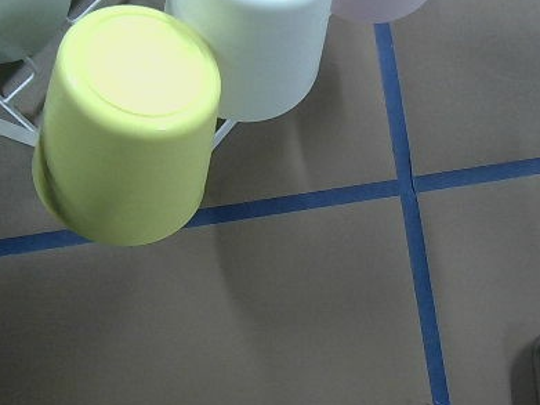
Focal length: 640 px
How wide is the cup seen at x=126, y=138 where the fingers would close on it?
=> 6.1 cm
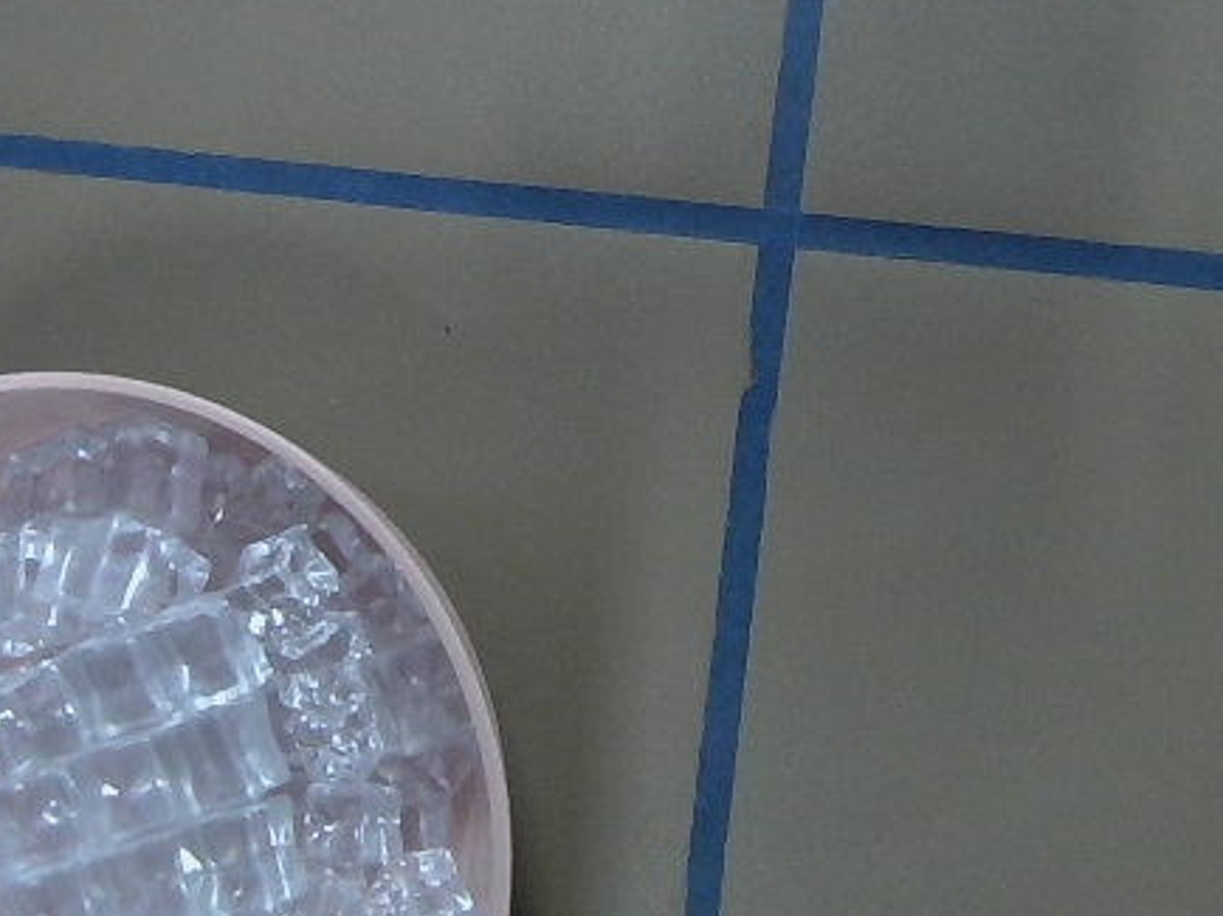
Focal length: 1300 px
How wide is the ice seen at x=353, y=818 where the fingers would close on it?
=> 2.3 cm
